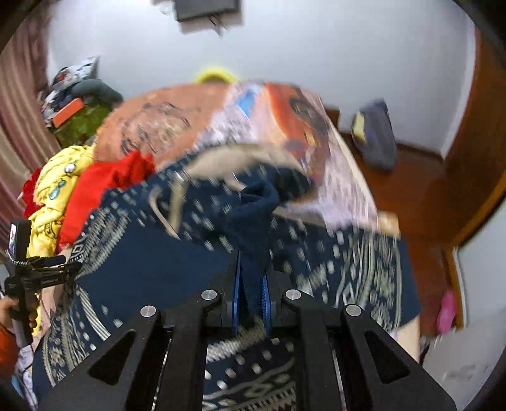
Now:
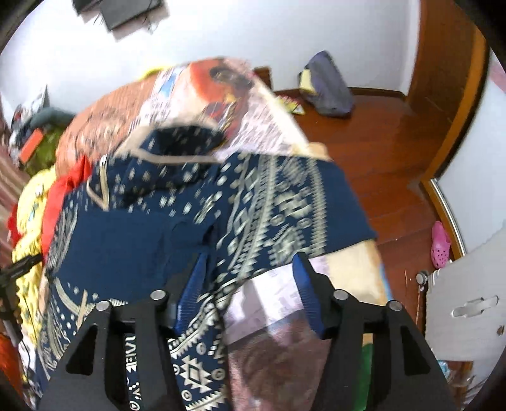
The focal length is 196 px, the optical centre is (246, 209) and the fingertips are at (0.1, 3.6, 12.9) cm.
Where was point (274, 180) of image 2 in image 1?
[373, 259]
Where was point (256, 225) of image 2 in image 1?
[359, 300]
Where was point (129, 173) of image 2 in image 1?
[223, 208]
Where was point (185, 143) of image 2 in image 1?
[283, 187]
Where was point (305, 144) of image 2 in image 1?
[385, 218]
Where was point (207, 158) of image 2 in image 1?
[311, 217]
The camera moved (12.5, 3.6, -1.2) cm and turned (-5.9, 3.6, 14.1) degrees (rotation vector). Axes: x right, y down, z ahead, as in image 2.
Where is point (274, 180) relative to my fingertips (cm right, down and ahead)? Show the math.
In image 1: (373, 259)
Lens distortion: too large to triangulate
Depth ≈ 23.7 cm
Right of the camera = (x - centre x) · depth / focal length = (274 - 246) · 23.7 / 196 = 3.4 cm
Down from the camera = (y - centre y) · depth / focal length = (180 - 209) · 23.7 / 196 = -3.5 cm
Offset = (right, down, depth) - fingertips = (3.4, -3.5, 23.7) - (0.1, 3.6, 12.9) = (3.3, -7.1, 10.8) cm
Between the fingers? no
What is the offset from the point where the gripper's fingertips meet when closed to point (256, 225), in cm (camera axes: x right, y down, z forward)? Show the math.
In image 1: (359, 300)
Lens distortion: too large to triangulate
Depth ≈ 20.5 cm
Right of the camera = (x - centre x) · depth / focal length = (256 - 246) · 20.5 / 196 = 1.0 cm
Down from the camera = (y - centre y) · depth / focal length = (225 - 209) · 20.5 / 196 = 1.7 cm
Offset = (right, down, depth) - fingertips = (1.0, 1.7, 20.5) - (0.1, 3.6, 12.9) = (0.9, -1.9, 7.6) cm
Between the fingers? no
